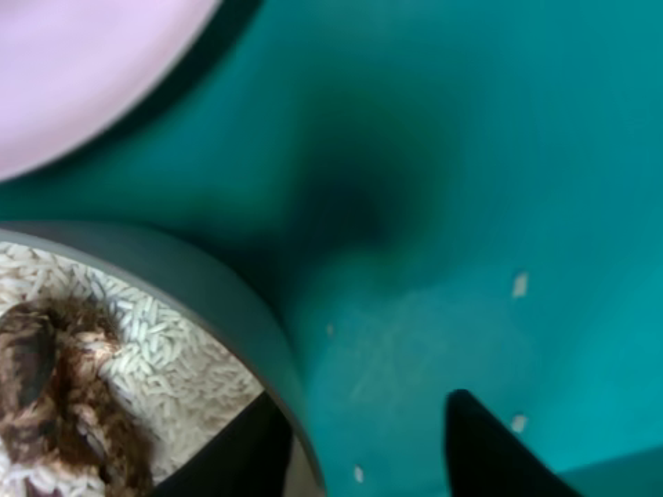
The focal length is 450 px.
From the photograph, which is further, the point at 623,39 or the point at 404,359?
the point at 404,359

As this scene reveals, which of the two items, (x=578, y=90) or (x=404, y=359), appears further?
(x=404, y=359)

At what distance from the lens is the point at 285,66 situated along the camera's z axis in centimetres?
10.4

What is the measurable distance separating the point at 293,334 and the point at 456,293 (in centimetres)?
4.6

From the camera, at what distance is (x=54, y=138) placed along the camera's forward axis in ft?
0.318

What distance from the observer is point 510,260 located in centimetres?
11.5

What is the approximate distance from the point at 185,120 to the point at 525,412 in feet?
0.404

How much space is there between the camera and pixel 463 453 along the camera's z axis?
77mm

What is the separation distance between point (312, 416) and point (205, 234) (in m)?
0.062

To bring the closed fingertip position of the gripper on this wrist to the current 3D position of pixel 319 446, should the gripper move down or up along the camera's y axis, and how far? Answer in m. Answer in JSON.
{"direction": "down", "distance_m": 0.027}

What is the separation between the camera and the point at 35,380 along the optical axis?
102 mm

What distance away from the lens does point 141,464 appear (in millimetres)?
120

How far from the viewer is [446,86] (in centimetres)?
10.3

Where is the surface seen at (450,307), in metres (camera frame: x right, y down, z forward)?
(0.033, 0.016, 0.120)

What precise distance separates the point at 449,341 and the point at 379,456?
45mm

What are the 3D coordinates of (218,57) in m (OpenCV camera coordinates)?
(-0.025, -0.044, 0.105)

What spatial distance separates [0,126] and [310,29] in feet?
0.226

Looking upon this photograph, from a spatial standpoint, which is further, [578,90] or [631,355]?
[631,355]

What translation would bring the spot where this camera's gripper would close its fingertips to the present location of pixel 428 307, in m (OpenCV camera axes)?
(0.019, -0.018, 0.026)

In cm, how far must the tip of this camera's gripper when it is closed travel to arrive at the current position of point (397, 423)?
4.4

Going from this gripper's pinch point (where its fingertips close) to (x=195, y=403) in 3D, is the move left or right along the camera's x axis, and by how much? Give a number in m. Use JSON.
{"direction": "left", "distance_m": 0.044}

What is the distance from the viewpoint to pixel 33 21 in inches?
3.70

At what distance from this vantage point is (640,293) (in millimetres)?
115

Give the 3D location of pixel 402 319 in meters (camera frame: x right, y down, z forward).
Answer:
(0.020, 0.020, 0.122)

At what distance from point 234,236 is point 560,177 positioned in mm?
84
